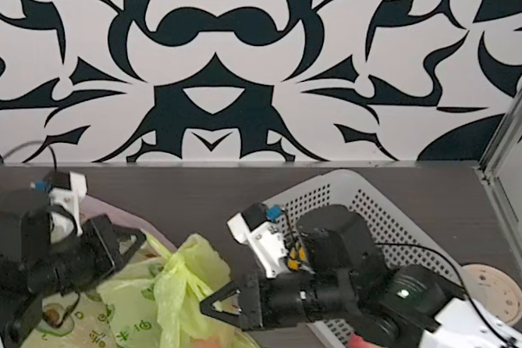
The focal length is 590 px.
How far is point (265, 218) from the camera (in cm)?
68.8
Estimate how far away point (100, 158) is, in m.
1.255
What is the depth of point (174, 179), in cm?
126.0
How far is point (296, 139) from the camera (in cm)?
123.9
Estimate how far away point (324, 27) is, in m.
1.042
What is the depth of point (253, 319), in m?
0.635
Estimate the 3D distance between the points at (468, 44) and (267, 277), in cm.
69.6
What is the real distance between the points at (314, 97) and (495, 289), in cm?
47.8
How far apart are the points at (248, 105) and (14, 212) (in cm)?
68.1
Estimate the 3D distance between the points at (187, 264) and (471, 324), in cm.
33.9
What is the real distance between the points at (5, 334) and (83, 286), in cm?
18.3
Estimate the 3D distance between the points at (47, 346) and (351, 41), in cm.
74.2
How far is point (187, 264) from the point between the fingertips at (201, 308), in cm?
5.9
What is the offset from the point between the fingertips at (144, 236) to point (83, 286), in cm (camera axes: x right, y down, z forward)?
-7.1, 6.2, -4.7
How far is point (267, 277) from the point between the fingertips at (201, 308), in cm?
10.6
